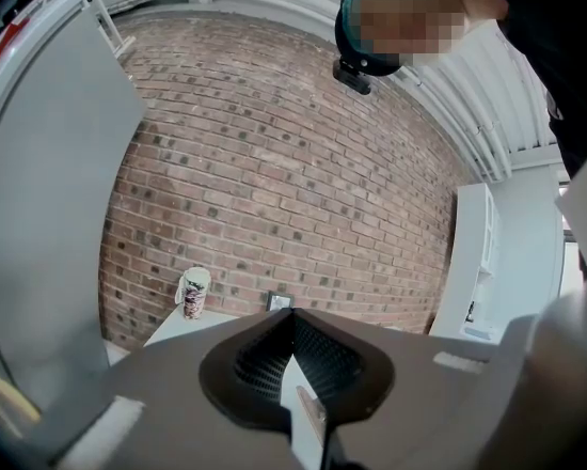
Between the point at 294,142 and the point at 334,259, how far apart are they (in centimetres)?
54.7

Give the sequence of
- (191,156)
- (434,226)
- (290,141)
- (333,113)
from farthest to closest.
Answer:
(434,226) > (333,113) > (290,141) > (191,156)

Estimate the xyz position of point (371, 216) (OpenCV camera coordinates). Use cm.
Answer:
(39.8, -9.4, 77.3)

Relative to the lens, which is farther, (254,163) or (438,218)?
(438,218)

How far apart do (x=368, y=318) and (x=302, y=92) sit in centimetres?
124.1

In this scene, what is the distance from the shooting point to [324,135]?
681 millimetres

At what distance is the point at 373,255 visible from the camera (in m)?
0.787

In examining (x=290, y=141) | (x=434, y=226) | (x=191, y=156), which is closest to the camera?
(x=191, y=156)

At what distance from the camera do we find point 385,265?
0.819 meters

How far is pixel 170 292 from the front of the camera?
530 mm

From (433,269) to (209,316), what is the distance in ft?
4.719

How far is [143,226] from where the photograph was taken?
0.490 meters

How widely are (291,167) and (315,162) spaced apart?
0.112 m

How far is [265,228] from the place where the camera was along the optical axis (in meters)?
0.628

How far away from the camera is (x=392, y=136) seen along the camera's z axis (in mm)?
808

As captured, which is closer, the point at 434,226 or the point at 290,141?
the point at 290,141

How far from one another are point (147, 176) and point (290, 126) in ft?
2.082

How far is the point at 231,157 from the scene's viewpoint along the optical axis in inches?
22.60

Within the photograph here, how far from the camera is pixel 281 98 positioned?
24.10 inches

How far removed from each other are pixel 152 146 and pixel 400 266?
4.536 ft

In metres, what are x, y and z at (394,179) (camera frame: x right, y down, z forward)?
(0.576, -0.312, 0.814)

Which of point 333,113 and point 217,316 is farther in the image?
point 333,113

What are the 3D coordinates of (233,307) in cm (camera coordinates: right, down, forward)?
(-24.5, 29.6, 60.5)
